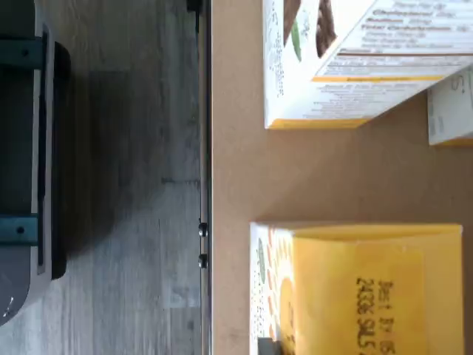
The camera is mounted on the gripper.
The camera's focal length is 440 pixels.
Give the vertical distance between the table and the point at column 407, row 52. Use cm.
11.9 centimetres
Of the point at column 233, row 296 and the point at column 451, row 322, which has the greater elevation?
the point at column 451, row 322
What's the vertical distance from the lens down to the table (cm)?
24.1 centimetres
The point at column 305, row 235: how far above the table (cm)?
13.0 centimetres
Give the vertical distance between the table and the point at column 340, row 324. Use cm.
13.4 centimetres
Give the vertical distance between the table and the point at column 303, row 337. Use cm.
13.0 centimetres
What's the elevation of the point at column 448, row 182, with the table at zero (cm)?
0.0 centimetres
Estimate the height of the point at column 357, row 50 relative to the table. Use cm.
12.0 centimetres
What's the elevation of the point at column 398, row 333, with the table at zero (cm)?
13.4 centimetres
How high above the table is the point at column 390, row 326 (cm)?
13.4 centimetres
